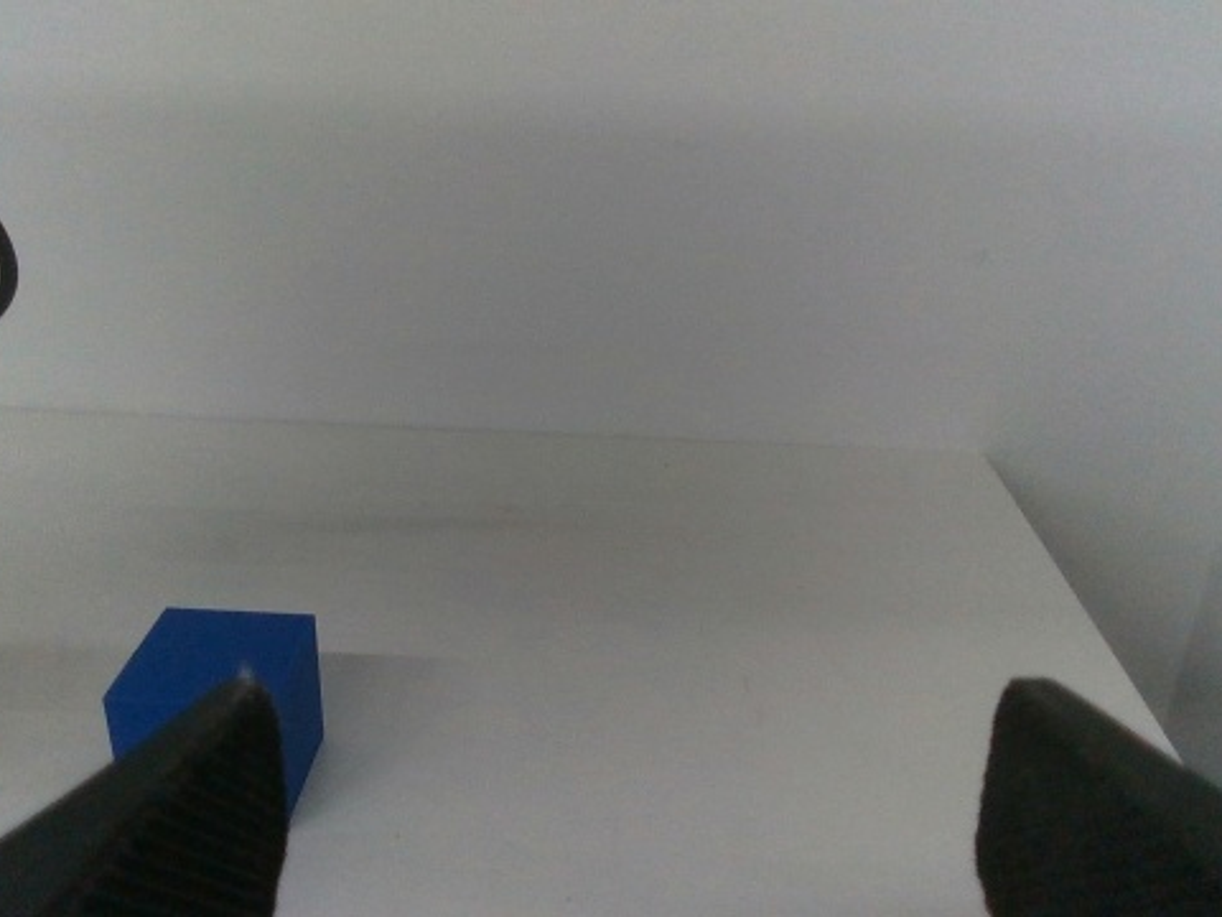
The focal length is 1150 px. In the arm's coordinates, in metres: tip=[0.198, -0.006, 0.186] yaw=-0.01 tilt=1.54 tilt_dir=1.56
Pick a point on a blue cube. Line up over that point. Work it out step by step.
Blue cube: pixel (207, 645)
Spot straight below the gripper: below the picture
Error right in the picture ≈ -0.121 m
Error up in the picture ≈ 0.223 m
Picture right, in the arm's axes = (cos(yaw), sin(yaw)) = (cos(-0.01), sin(-0.01)) = (1.000, -0.010)
Picture up, in the arm's axes = (-sin(yaw), cos(yaw)) = (0.010, 1.000)
Move = error right × picture right + error up × picture up = -0.121 × (1.000, -0.010) + 0.223 × (0.010, 1.000) = (-0.119, 0.224) m
Target = tip + move = (0.198, -0.006) + (-0.119, 0.224) = (0.079, 0.218) m
Length of the move = √((-0.119)² + 0.224²) = 0.254 m
Already lined up (within 0.02 m)? 0.254 ≥ 0.02, so no
